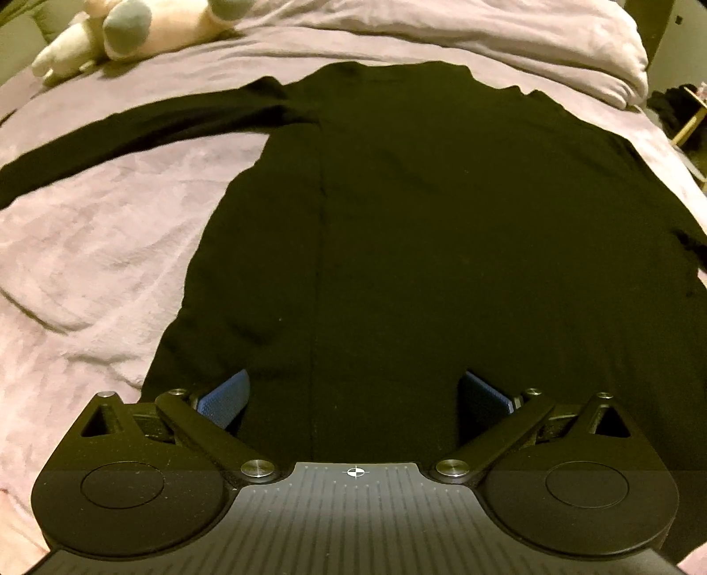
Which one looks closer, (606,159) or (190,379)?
(190,379)

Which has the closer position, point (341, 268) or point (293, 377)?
point (293, 377)

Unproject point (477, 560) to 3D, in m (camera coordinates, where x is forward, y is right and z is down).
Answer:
(0.036, 0.019, 0.042)

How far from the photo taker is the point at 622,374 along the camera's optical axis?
5.91 inches

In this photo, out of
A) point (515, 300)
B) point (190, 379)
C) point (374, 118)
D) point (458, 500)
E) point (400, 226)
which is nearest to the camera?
point (458, 500)

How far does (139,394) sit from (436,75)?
444mm

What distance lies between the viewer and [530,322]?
0.544ft

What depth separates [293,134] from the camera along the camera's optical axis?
0.772ft

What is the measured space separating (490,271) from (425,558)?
0.17m

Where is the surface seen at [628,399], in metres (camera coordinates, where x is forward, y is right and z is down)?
(0.143, 0.169, 0.066)

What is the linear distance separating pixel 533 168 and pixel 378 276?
19.1 centimetres

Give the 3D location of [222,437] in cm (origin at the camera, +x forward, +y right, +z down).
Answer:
(7.1, -3.2, 3.6)

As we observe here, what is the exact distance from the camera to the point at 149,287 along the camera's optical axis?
171 millimetres

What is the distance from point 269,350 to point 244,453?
82 mm

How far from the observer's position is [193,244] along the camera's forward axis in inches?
7.50

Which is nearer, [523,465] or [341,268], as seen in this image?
[523,465]

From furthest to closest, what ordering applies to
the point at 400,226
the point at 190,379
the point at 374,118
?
the point at 374,118 → the point at 400,226 → the point at 190,379

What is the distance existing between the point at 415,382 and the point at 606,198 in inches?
10.62

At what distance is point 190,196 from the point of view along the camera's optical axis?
8.43 inches

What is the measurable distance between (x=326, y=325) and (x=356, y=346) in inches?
0.69

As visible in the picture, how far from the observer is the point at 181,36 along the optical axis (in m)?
0.41

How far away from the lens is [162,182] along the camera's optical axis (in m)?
0.22

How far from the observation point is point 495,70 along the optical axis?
1.429 ft
